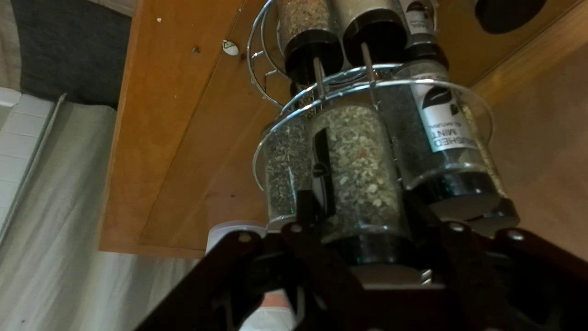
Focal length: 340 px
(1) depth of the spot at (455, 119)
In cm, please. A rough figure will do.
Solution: Close to 18 cm.
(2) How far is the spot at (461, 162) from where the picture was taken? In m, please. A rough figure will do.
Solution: The camera is 0.16 m from the spot at (461, 162).
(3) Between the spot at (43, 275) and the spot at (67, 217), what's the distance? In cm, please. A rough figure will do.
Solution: Just about 18 cm.
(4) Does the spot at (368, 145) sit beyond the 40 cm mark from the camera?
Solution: Nope.
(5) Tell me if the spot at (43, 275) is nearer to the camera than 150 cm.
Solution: Yep.
